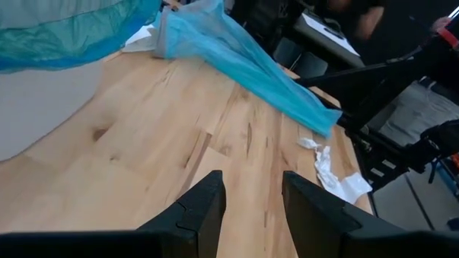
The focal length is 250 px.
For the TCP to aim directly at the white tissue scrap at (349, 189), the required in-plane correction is 21.8 centimetres to the right and 20.0 centimetres down.
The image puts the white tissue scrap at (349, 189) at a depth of 48.1 centimetres.
